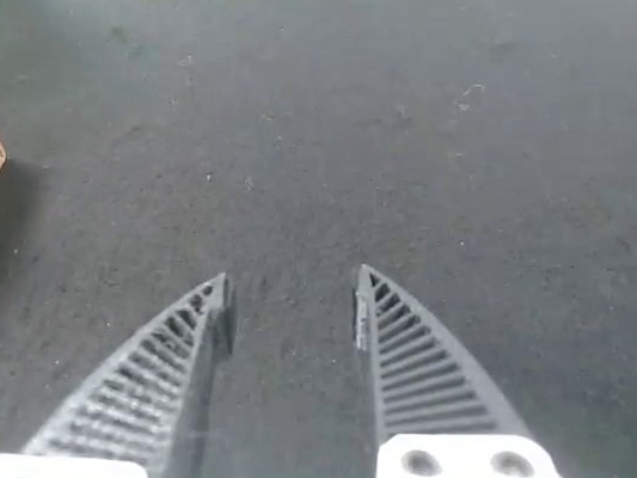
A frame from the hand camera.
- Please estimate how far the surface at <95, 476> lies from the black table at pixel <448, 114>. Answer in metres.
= 0.279
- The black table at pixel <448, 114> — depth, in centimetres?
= 31.2
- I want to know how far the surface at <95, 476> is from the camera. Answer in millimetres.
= 76
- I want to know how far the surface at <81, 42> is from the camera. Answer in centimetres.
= 35.6
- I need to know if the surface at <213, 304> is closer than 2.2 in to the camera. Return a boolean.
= false
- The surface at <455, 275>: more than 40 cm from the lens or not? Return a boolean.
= false
